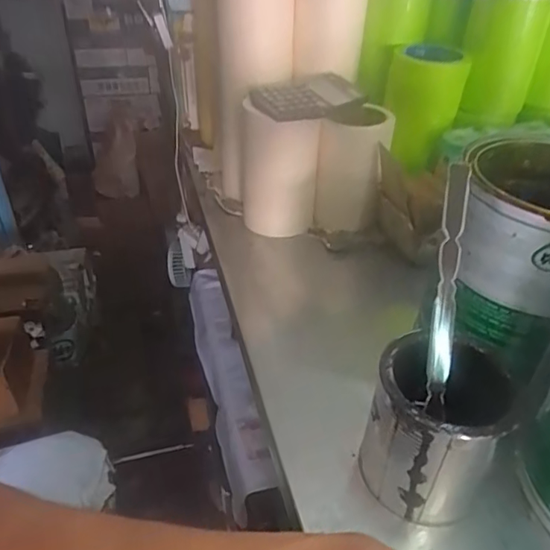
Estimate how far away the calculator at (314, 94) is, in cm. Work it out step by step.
Edges: (255, 108), (356, 86)
True size ≈ 12.4 cm
Size in the image = √((356 - 255)² + (108 - 86)²) = 103 px
Focal length ≈ 510 px
Distance from the camera = focal length × true size / size in the image = 510 × 12.4 / 103 = 61.4 cm
